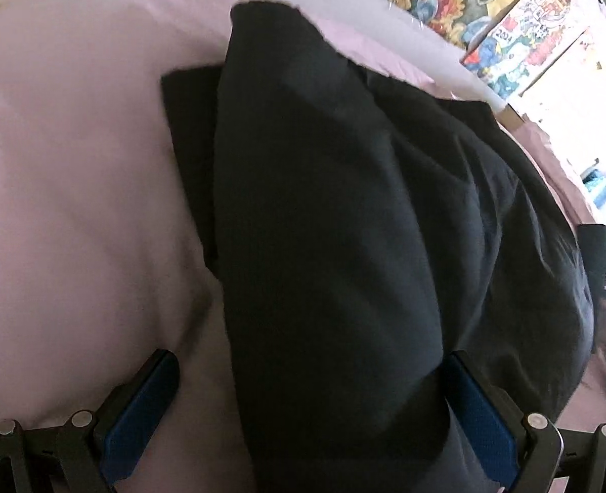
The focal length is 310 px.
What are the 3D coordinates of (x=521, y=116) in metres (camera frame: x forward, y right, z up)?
(0.597, 0.554, 0.341)

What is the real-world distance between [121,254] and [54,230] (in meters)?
0.03

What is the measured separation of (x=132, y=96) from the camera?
12.5 centimetres

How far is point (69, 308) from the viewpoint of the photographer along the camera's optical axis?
2.91 inches

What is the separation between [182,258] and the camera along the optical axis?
0.11 meters

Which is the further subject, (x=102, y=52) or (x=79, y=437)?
(x=102, y=52)

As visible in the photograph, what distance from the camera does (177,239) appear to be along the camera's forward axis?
0.11 meters

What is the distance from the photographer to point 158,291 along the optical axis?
99mm

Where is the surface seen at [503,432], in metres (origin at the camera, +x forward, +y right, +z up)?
(0.055, 0.050, -0.045)

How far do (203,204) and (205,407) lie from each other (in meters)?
0.08

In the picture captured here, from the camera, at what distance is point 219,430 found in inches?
3.39

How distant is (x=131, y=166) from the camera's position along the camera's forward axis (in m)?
0.12

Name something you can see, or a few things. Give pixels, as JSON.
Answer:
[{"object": "black garment", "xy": [356, 224]}]

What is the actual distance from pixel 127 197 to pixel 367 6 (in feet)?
1.61

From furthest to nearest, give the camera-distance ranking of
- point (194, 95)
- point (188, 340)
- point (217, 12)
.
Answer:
point (217, 12), point (194, 95), point (188, 340)

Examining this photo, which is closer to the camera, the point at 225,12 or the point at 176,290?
the point at 176,290

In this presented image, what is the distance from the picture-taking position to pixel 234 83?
118mm

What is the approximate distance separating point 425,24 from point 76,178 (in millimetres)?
600
